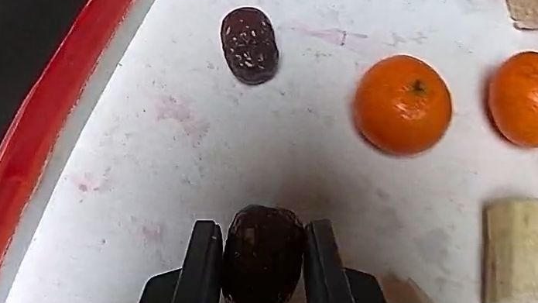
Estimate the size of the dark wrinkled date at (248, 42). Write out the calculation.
Actual size ≈ 2.8 cm
Endpoints: (240, 7), (258, 83)
Apparent size = √((258 - 240)² + (83 - 7)²) = 78 px
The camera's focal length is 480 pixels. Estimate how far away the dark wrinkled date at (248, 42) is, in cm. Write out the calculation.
Depth = focal length · actual size / apparent size = 480 · 2.8 / 78 = 17.2 cm
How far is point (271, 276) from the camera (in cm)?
11.4
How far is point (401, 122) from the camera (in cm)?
14.8
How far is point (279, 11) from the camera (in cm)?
18.8
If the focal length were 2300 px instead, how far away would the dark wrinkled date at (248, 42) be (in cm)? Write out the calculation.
Depth = focal length · actual size / apparent size = 2300 · 2.8 / 78 = 82.6 cm
